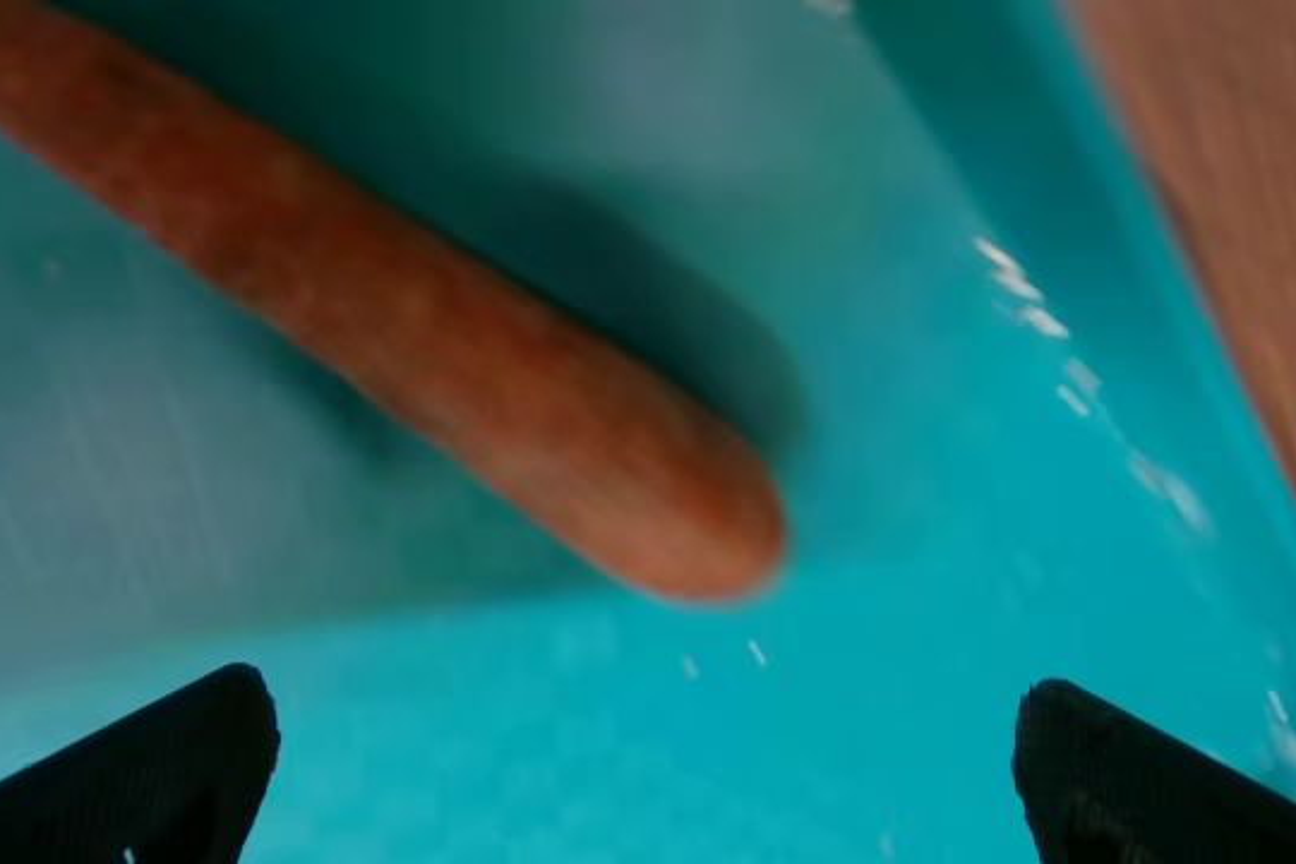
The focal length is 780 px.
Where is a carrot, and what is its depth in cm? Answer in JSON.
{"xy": [589, 442], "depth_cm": 9.5}
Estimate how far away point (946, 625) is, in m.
0.17
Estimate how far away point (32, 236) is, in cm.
9.0
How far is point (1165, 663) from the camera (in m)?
0.20
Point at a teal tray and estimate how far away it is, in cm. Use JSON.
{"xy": [814, 188], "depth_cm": 11.2}
